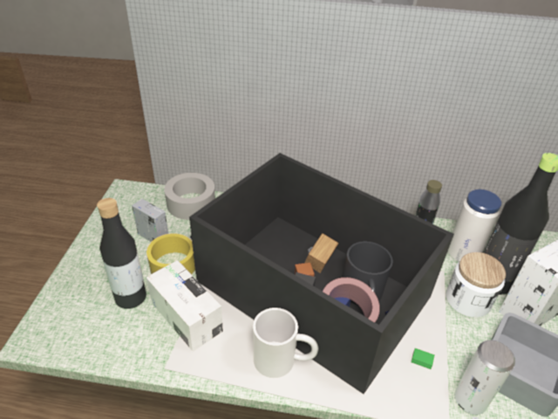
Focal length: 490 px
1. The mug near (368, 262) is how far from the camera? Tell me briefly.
96 cm, roughly.
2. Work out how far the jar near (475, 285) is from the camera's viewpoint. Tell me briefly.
It's 87 cm away.
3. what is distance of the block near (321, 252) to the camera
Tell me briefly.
97 cm from the camera.
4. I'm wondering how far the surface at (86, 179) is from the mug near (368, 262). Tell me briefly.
That's roughly 202 cm.
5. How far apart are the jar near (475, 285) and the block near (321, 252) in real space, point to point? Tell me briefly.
That's roughly 29 cm.
